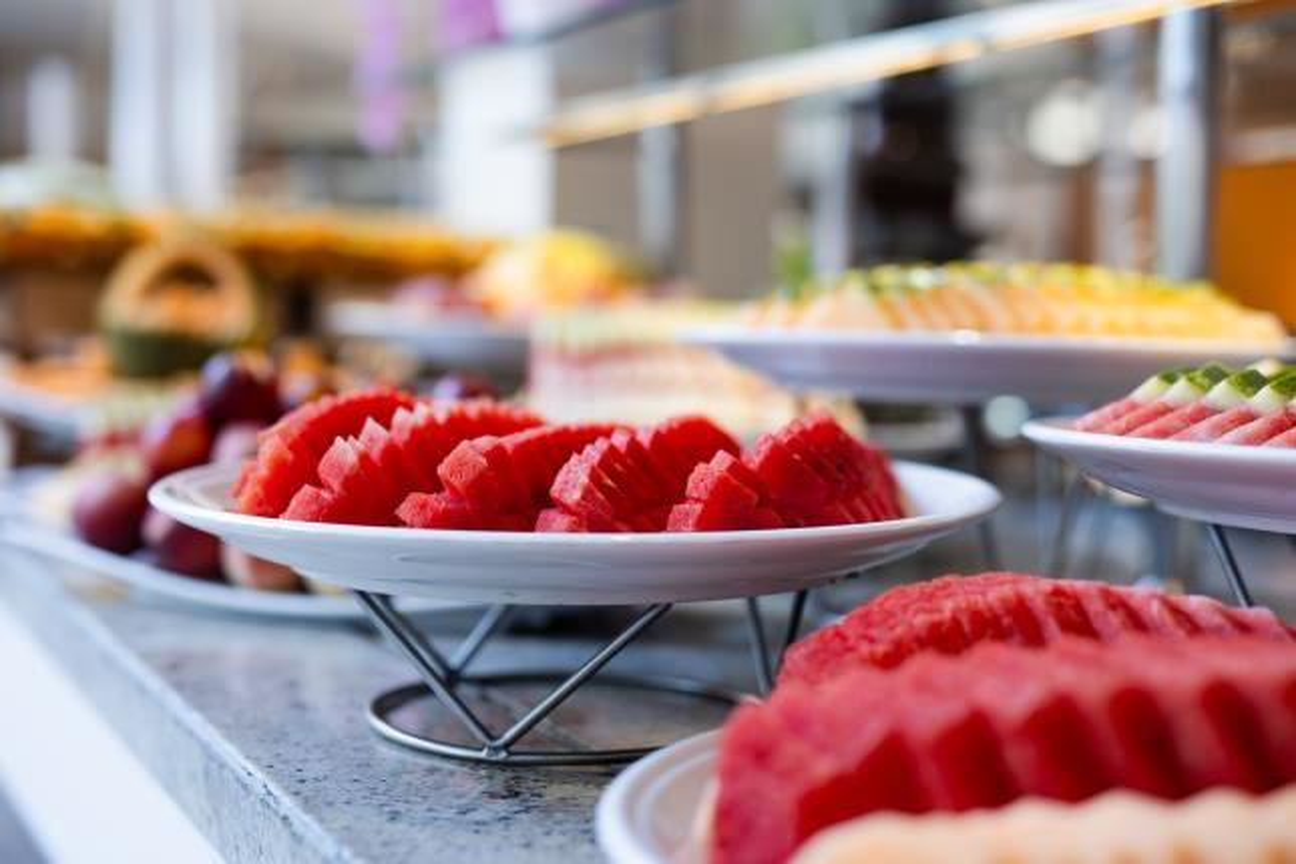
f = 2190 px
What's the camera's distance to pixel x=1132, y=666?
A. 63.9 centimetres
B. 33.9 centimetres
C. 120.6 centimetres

A

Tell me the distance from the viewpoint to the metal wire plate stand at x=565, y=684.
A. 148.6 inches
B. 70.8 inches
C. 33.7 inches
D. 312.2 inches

C

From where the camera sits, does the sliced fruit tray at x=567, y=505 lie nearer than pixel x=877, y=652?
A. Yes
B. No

B

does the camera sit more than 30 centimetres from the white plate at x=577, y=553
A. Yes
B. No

A

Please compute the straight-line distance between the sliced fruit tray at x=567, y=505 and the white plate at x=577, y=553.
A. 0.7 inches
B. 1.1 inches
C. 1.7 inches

C

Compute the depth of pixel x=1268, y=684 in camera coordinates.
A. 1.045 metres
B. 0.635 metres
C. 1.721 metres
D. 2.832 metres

B

